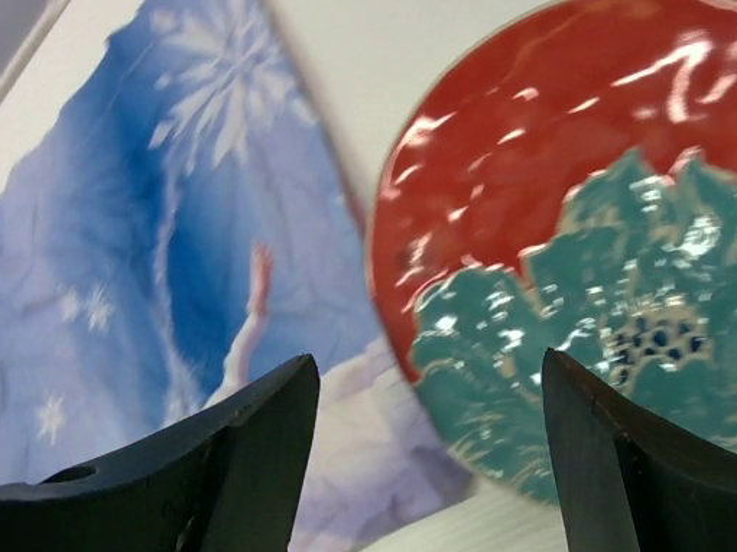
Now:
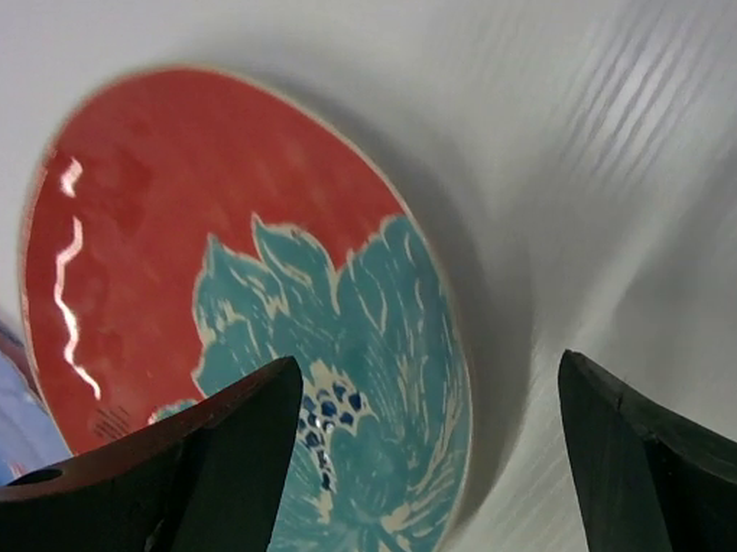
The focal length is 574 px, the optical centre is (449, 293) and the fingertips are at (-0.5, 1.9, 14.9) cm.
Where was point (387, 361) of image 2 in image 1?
out of view
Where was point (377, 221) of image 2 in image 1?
out of view
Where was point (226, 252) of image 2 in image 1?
[641, 167]
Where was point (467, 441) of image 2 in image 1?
out of view
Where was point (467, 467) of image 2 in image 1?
out of view
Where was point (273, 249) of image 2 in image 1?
[698, 185]
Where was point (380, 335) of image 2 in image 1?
out of view
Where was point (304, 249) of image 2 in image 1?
[733, 198]
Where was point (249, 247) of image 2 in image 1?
[670, 173]
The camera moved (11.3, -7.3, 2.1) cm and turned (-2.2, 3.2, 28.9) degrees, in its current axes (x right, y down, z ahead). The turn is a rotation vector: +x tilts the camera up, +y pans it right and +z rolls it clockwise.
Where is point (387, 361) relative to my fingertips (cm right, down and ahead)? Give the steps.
In image 1: out of view, so can't triangulate
Depth ≈ 19.2 cm
Right of the camera = (x − centre x) × depth ÷ focal length = (387 − 449) × 19.2 ÷ 574 = -2.1 cm
Down from the camera = (y − centre y) × depth ÷ focal length = (361 − 293) × 19.2 ÷ 574 = 2.3 cm
Offset = (right, down, depth) − fingertips = (-2.1, 2.3, 19.2) − (-0.5, 1.9, 14.9) = (-1.6, 0.4, 4.3) cm
Between the fingers? no
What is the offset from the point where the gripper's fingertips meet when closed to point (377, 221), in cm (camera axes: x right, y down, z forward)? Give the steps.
In image 1: out of view, so can't triangulate
Depth ≈ 18.0 cm
Right of the camera = (x − centre x) × depth ÷ focal length = (377 − 449) × 18.0 ÷ 574 = -2.3 cm
Down from the camera = (y − centre y) × depth ÷ focal length = (221 − 293) × 18.0 ÷ 574 = -2.3 cm
Offset = (right, down, depth) − fingertips = (-2.3, -2.3, 18.0) − (-0.5, 1.9, 14.9) = (-1.8, -4.2, 3.1) cm
Between the fingers? no
